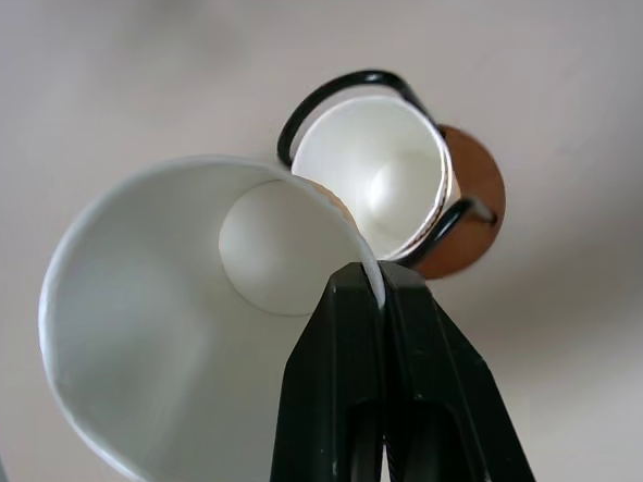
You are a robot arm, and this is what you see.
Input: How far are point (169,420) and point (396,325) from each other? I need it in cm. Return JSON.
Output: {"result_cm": 6.2}
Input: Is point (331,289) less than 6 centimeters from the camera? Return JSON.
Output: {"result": false}
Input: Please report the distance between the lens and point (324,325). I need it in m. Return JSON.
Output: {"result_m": 0.070}
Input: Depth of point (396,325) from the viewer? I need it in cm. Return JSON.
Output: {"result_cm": 6.9}
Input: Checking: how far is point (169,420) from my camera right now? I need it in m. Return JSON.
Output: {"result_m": 0.098}
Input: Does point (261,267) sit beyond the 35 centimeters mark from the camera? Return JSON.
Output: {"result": false}
